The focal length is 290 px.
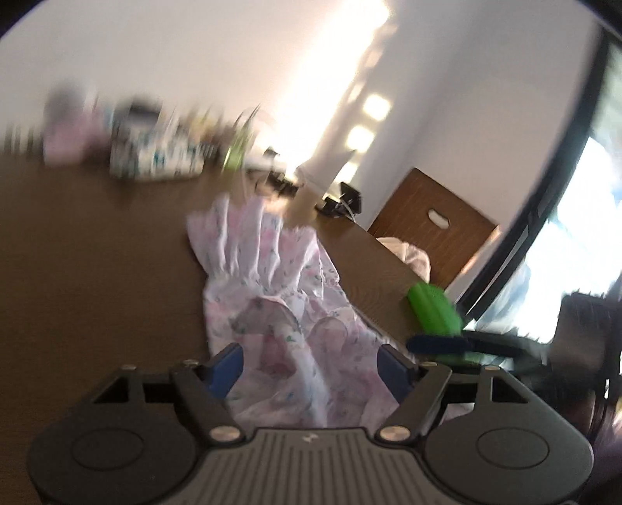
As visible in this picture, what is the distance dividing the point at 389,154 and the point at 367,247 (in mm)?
822

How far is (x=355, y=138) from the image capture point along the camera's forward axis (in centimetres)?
97.0

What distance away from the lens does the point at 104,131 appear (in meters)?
0.37

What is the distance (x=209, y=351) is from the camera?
201mm

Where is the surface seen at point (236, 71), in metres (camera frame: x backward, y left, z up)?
(-0.566, 0.185, 0.516)

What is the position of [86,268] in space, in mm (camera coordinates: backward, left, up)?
(-202, 200, 10)

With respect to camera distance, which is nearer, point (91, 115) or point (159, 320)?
point (159, 320)

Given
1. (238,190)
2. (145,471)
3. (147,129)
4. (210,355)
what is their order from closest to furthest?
(145,471), (210,355), (147,129), (238,190)

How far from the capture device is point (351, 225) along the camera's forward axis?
0.59m

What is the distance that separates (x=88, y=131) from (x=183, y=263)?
0.37 m

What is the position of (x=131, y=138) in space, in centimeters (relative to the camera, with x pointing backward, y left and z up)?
(-34.5, 27.8, 21.7)

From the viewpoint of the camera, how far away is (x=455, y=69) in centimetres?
96.3

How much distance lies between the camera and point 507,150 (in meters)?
0.91

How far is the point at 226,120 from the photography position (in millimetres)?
649

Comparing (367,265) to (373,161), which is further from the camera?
(373,161)

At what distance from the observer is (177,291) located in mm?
235

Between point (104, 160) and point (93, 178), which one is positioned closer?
point (93, 178)

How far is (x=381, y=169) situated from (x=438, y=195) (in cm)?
37.3

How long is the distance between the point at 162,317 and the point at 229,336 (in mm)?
58

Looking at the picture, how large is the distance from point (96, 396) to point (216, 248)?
0.699 ft

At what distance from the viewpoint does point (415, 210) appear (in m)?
0.92

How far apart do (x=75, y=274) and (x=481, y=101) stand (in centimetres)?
142.3

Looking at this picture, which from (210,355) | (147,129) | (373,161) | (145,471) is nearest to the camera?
(145,471)
